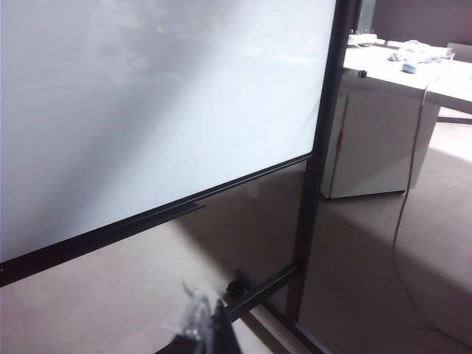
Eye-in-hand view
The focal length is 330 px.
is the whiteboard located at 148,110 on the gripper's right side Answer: no
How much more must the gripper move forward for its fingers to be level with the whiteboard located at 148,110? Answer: 37.5 cm
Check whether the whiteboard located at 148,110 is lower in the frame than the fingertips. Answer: no
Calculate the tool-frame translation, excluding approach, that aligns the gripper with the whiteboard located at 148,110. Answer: 12.1 cm to the left, 6.1 cm down
